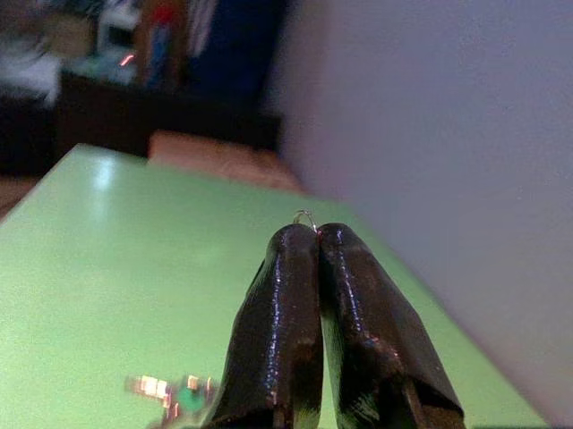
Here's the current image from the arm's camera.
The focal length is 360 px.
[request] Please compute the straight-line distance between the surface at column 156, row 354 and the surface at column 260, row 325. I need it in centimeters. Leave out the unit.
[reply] 22.7
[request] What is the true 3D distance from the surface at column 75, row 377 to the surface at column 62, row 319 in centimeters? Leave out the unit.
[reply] 5.3
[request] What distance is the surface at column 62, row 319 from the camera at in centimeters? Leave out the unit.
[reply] 25.9
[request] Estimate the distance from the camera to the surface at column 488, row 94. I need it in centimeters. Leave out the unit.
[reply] 40.7
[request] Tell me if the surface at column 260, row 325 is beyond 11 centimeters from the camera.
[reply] No
